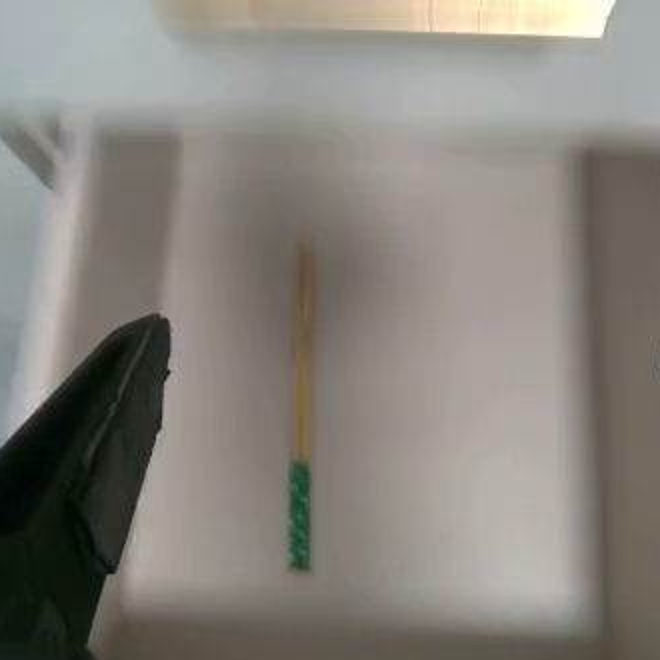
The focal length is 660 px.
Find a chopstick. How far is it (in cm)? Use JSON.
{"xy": [303, 409], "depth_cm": 46.3}
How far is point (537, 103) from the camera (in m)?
0.30
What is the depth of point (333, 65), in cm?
28.4
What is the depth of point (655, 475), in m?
0.36
